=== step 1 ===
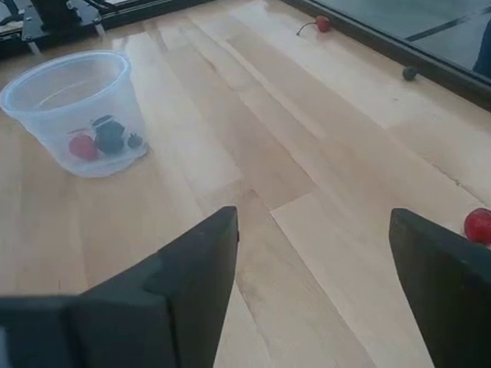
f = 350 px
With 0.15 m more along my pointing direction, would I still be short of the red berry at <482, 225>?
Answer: No
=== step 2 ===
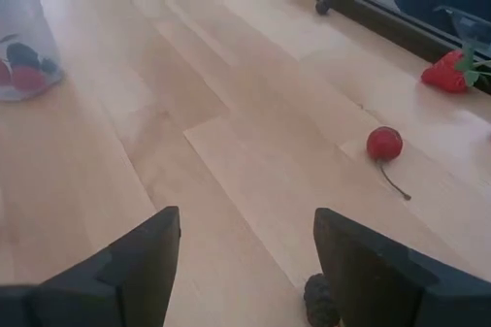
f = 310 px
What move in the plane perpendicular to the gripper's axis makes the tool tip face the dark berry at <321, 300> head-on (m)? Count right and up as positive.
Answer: [0.040, -0.057]
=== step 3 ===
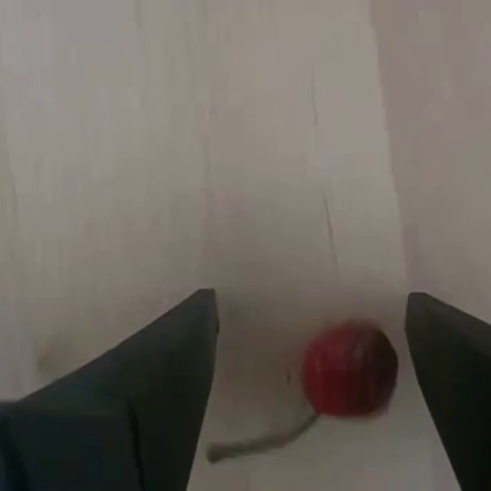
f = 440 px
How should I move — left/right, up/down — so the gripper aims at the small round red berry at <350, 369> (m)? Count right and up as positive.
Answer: [0.007, -0.007]
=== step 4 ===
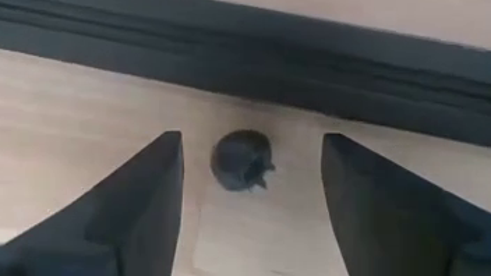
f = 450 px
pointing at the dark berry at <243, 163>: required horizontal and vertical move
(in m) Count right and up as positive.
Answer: [-0.004, -0.001]
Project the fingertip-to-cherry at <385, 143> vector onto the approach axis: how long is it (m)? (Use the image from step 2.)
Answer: 0.112
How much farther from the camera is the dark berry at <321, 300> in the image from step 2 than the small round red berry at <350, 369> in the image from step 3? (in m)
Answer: 0.052
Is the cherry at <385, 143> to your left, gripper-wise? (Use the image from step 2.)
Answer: No
